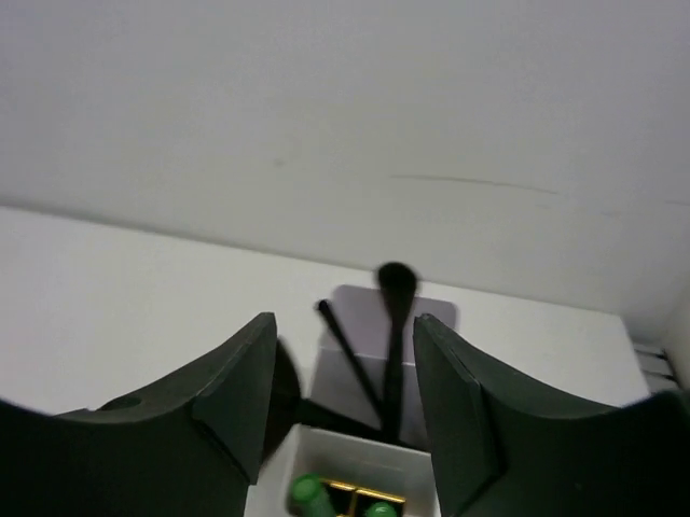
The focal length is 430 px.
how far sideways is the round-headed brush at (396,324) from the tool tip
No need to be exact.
To be in line with the round-headed brush at (396,324), the fingertips should slide 3 centimetres right.
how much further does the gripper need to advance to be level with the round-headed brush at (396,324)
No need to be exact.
Only counting the approach direction, the round-headed brush at (396,324) is forward of the fingertip plane by 6 centimetres.
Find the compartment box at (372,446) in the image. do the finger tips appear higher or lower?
In the image, the finger tips appear higher than the compartment box at (372,446).
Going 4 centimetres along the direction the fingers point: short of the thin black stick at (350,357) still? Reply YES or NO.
YES
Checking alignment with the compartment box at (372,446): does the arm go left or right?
Relative to the gripper, the compartment box at (372,446) is on the right.
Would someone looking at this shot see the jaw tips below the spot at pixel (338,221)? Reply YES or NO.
YES.
